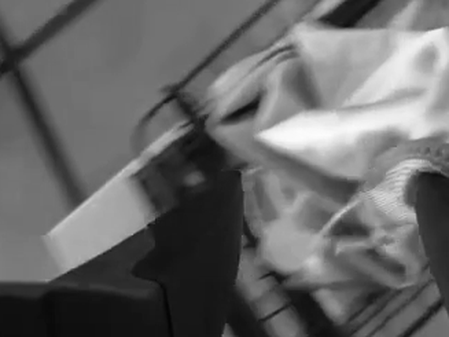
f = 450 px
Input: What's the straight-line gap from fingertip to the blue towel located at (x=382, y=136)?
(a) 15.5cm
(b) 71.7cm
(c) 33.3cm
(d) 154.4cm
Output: a
